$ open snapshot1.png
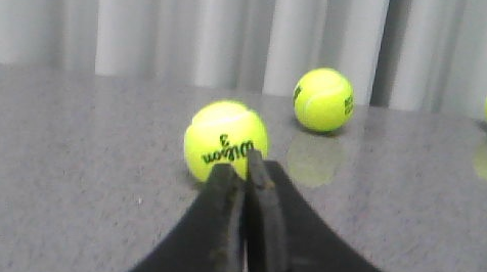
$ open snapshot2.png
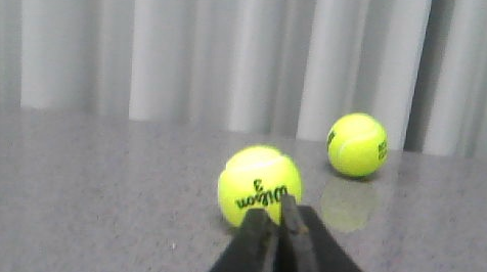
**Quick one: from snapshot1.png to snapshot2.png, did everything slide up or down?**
down

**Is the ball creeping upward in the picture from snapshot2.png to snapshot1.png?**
yes

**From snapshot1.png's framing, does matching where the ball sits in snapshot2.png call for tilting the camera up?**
yes

